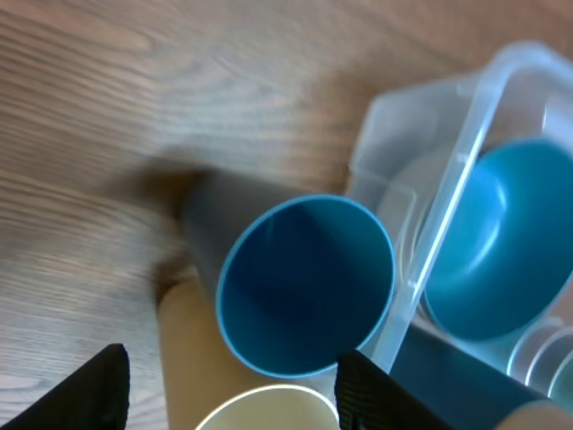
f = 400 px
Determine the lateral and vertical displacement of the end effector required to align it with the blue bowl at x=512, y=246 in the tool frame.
26.2 centimeters right / 11.3 centimeters down
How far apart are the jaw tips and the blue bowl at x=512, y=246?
~38.2 centimeters
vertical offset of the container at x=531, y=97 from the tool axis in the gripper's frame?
3.1 centimeters up
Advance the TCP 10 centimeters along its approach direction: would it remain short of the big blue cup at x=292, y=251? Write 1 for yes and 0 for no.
1
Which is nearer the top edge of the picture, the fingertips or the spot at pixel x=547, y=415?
the fingertips
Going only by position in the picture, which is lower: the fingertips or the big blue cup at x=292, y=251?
the fingertips
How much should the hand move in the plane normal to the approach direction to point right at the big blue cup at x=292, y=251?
4.1 centimeters right / 7.3 centimeters down
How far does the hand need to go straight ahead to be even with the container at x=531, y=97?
~20.6 centimeters
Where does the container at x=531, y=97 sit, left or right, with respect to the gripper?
right
